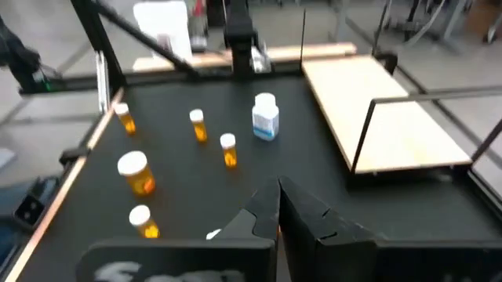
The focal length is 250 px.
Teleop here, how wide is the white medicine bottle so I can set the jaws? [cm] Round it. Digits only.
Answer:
5
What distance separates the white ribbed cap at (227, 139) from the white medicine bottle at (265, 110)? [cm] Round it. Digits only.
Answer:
10
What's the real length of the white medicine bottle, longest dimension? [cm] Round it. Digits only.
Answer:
10
